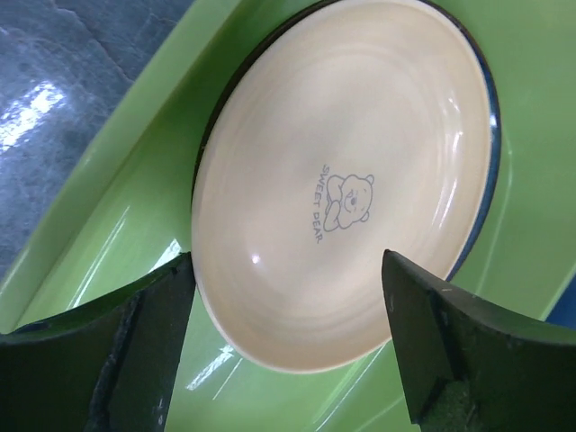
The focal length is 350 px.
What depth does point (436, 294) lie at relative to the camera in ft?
0.318

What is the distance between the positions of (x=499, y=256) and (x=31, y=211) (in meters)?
0.298

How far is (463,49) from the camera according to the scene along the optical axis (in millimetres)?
189

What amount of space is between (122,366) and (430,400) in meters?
0.082

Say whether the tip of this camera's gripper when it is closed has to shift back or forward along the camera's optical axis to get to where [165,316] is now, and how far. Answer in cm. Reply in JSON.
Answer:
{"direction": "back", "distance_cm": 3.5}

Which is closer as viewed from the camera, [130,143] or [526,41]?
[130,143]

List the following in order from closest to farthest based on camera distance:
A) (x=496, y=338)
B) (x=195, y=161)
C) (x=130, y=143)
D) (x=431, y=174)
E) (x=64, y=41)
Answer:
(x=496, y=338) < (x=130, y=143) < (x=64, y=41) < (x=195, y=161) < (x=431, y=174)

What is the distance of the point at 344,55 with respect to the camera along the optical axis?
0.557ft

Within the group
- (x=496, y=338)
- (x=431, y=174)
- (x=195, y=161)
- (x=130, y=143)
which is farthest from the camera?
(x=431, y=174)

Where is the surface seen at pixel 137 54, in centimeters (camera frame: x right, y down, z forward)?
(-7.0, -7.3, 15.7)

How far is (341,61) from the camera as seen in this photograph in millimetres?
171

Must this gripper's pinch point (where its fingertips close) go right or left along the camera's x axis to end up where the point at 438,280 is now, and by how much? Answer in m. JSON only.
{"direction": "right", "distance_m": 0.048}

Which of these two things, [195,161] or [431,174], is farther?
[431,174]

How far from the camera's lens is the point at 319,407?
11.09 inches

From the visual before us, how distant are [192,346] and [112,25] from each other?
17.3 centimetres

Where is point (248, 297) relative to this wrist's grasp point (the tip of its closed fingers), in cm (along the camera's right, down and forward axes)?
(-2.0, 2.2, 3.0)

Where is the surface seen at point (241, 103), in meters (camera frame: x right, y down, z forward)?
(-0.022, -0.048, 0.149)

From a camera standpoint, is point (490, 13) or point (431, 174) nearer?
point (490, 13)

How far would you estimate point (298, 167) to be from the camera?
0.183 meters

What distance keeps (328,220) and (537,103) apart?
15.1 centimetres

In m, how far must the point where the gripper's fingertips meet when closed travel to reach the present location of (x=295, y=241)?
0.046

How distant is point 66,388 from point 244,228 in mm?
112

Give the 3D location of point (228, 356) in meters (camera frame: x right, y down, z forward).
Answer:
(-0.042, 0.090, 0.227)

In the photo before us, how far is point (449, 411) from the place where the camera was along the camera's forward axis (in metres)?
0.086

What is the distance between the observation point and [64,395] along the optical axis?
0.065m

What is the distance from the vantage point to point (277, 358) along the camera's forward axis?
0.607 feet
